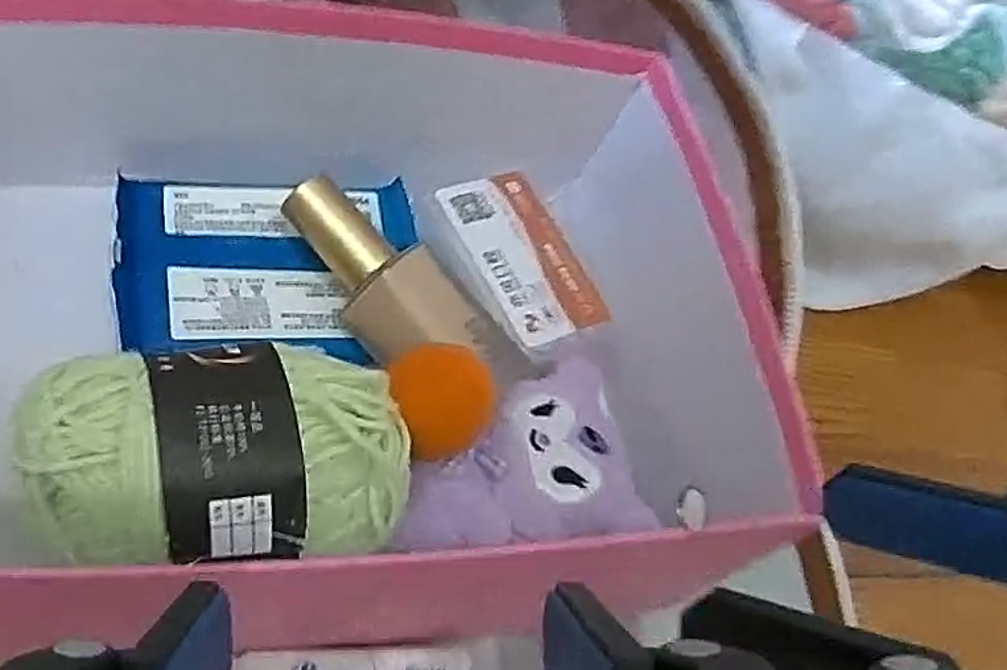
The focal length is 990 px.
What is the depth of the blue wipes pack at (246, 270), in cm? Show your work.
Real size ≈ 8.4 cm
Edge pixels: (117, 264), (332, 274)
Size in the image = √((332 − 117)² + (274 − 264)²) = 215 px
Distance from the camera = focal length × real size ÷ size in the image = 990 × 8.4 ÷ 215 = 38.7 cm
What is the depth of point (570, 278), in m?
0.402
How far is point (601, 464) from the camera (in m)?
0.354
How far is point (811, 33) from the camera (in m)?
0.371
